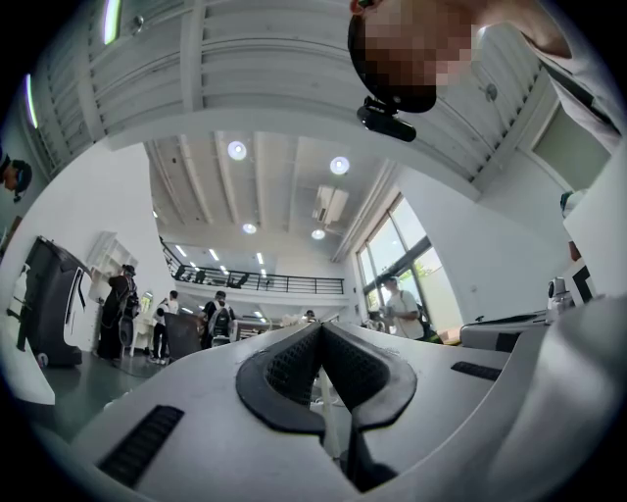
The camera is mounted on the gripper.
Prompt: Let me know the depth of the spot at x=423, y=140. [centimetres]
Response: 123 cm.

Prompt: Please report the distance between the lens and the spot at x=430, y=188. [centimetres]
Response: 247 cm.

Prompt: In this photo, does the spot at x=223, y=156 lie less than 900 cm from the point the shot was taken from? Write 1 for yes and 0 for no.
Response: 1

Prompt: The spot at x=391, y=183 nearer to the lens than the spot at x=345, y=133? Write 1 for yes and 0 for no.
Response: 0

Prompt: Guess how far the spot at x=226, y=190 is from the lens. [centimetres]
Response: 493 cm.

Prompt: How far are the spot at x=226, y=190 and the spot at x=430, y=188 from each other in centimetres?
Response: 633 cm.

Prompt: depth from camera for the spot at x=288, y=192
[centimetres]
Response: 521 cm.

